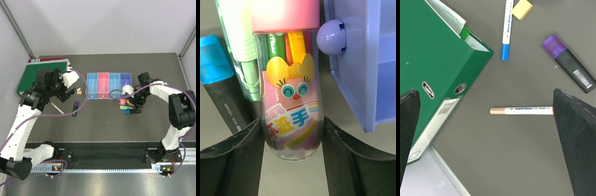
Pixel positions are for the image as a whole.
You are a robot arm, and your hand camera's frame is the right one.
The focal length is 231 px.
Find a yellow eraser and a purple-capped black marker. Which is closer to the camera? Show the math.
Yellow eraser: at (522, 8), depth ~ 39.4 cm
Purple-capped black marker: at (570, 63), depth ~ 35.7 cm
Compare the depths: 35.7 < 39.4
Closer: purple-capped black marker
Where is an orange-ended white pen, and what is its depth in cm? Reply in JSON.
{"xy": [522, 111], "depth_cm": 40.5}
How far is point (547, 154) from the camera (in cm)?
39.5
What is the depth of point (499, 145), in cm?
43.9
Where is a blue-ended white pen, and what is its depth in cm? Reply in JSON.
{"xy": [507, 25], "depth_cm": 41.1}
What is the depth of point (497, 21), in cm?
42.8
